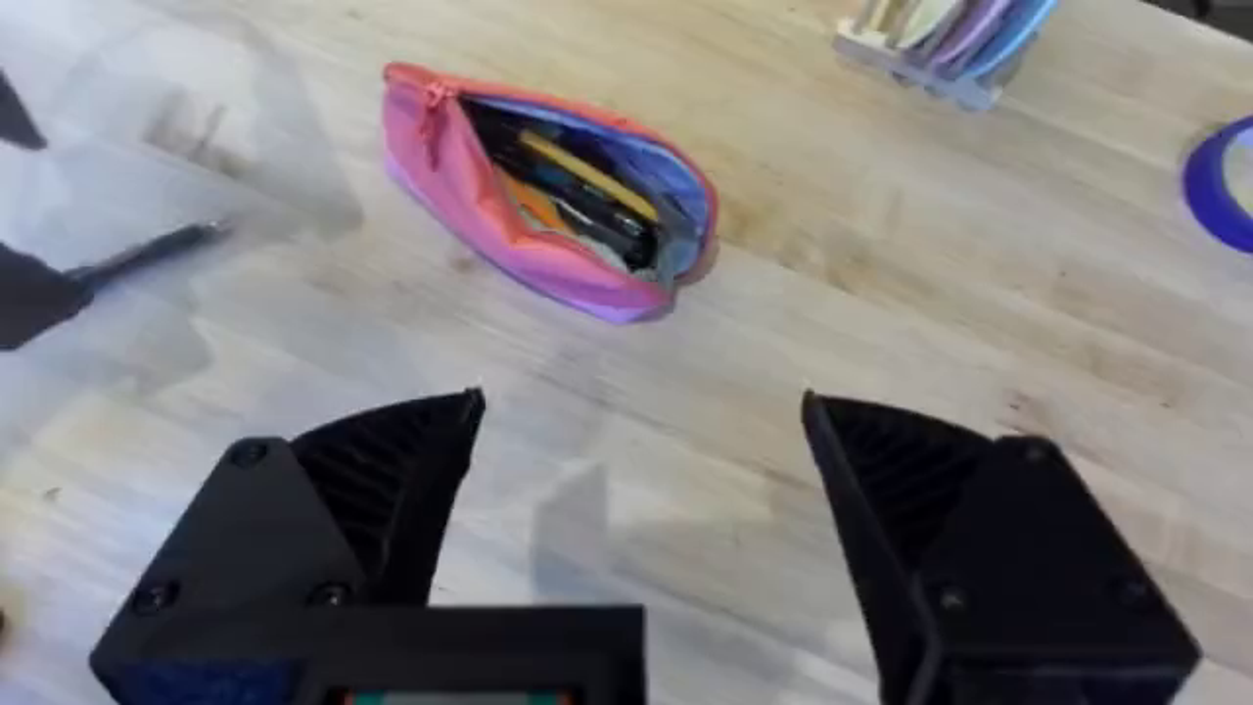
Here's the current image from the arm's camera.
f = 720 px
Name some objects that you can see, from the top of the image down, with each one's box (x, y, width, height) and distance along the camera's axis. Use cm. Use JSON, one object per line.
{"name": "pink pencil case", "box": [384, 63, 335, 260], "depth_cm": 40.4}
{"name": "blue tape roll", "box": [1184, 118, 69, 135], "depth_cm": 49.6}
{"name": "yellow pencil", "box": [519, 129, 141, 94], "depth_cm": 45.2}
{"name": "black pen", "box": [67, 219, 166, 73], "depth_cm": 45.7}

